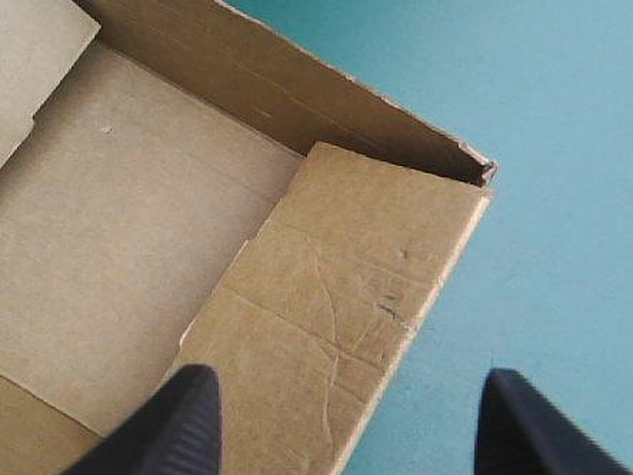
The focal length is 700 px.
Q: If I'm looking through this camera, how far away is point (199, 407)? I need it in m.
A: 0.10
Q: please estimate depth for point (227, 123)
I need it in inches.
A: 14
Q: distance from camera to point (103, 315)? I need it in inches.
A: 14
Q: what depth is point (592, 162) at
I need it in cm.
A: 39
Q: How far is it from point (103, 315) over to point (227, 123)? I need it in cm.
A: 11
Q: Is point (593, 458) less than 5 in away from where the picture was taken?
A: yes
